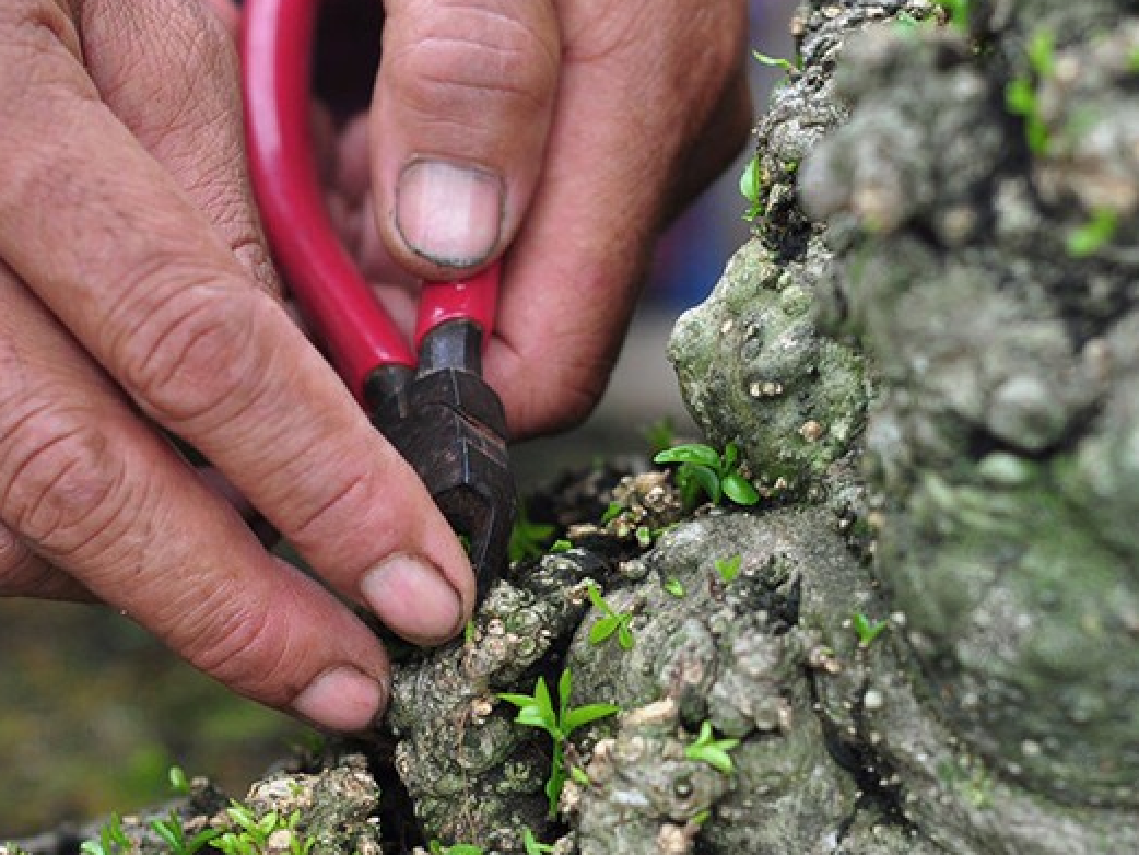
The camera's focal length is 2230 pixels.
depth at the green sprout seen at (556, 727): 0.274 metres
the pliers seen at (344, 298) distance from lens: 0.334 metres
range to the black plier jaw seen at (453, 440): 0.303 metres
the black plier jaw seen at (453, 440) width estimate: 0.015 metres
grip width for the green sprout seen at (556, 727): 0.017 metres
